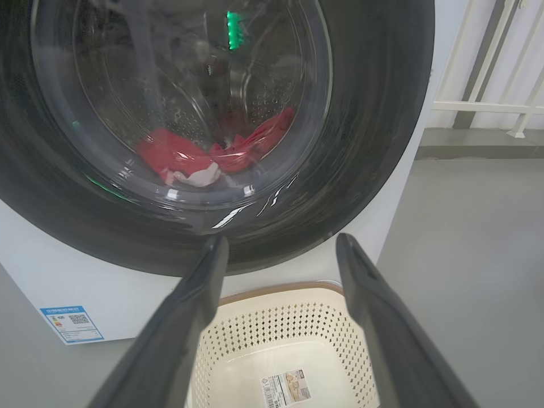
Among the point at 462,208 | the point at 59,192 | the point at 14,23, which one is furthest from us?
the point at 462,208

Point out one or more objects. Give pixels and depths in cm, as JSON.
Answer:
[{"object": "white railing", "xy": [530, 107], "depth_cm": 131.9}]

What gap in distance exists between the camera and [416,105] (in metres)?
0.29

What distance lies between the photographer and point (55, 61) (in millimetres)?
281

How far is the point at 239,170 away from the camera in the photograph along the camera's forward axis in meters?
0.44

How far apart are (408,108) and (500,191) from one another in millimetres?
1066

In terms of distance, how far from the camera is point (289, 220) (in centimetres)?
37.2

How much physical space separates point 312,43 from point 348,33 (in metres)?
0.05

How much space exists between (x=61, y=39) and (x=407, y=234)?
890 millimetres

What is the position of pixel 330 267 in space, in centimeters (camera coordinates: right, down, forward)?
(10.7, 11.9, 50.6)

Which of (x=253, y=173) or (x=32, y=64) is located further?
(x=253, y=173)

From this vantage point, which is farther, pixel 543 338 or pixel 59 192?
pixel 543 338

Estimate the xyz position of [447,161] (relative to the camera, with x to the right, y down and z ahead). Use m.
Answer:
(0.825, -0.197, 1.242)

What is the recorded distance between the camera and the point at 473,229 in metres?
0.86

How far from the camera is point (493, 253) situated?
0.77 m

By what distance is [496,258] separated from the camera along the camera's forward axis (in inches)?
29.83

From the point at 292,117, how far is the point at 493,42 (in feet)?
4.45

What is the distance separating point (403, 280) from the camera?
0.69 metres
